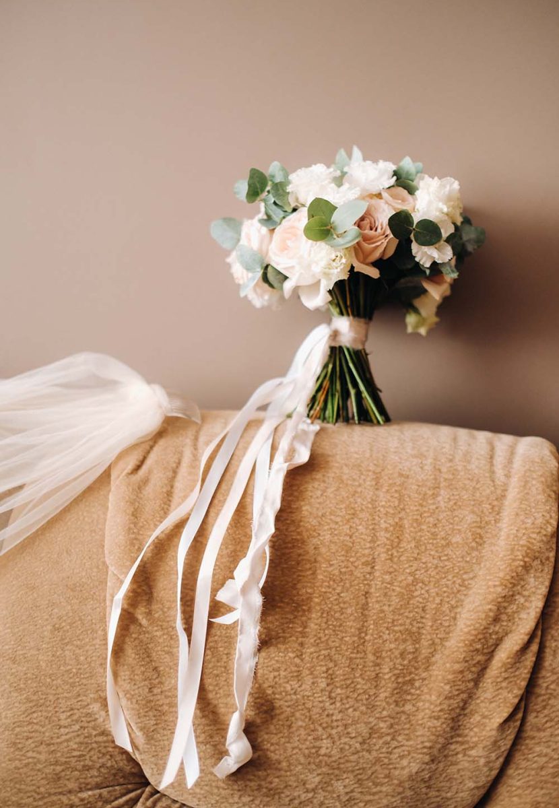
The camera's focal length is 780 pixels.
Check whether the distance from the camera to the bouquet of flowers at pixel (349,258) exceeds 150 cm. Return JSON.
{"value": false}

what's the real distance the eucalyptus sprig at pixel (335,222) to the bouquet of flowers at pixel (349,258)
(Unit: cm) Round it. Return JSON.
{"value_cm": 4}

How far is the eucalyptus sprig at pixel (335,222) from where the picture was taken? (Unit: cm) Round it. Return JSON.
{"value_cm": 85}

